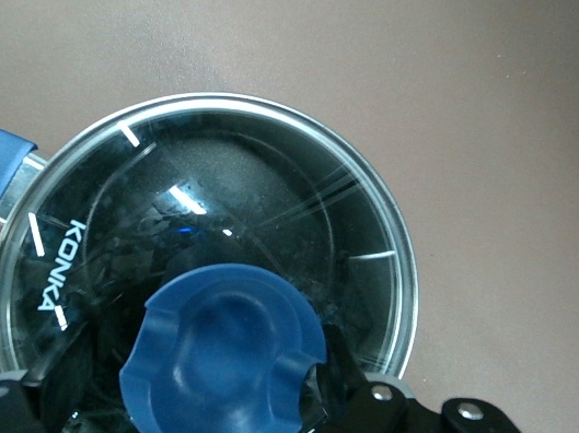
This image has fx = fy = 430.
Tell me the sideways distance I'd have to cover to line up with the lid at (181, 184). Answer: 12 mm to the left.
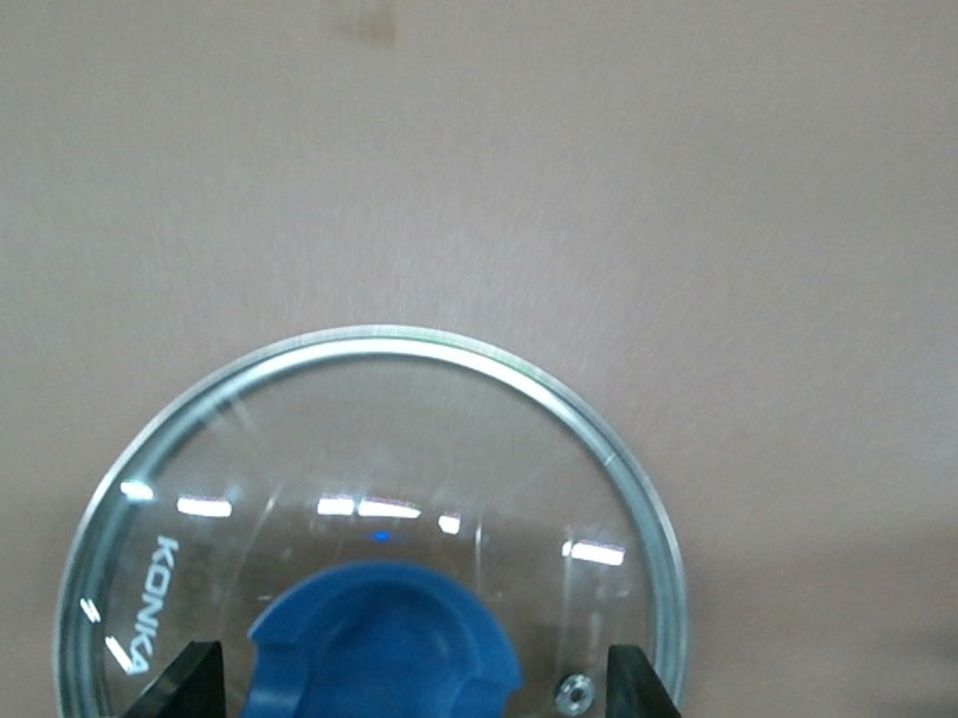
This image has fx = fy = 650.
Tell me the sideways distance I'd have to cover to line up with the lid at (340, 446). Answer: 23 mm to the left.
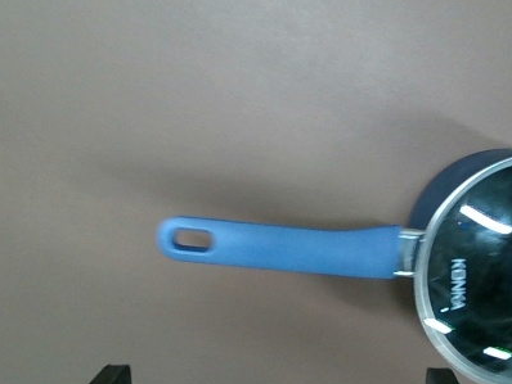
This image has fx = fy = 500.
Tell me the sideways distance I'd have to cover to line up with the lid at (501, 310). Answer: 138 mm to the right.
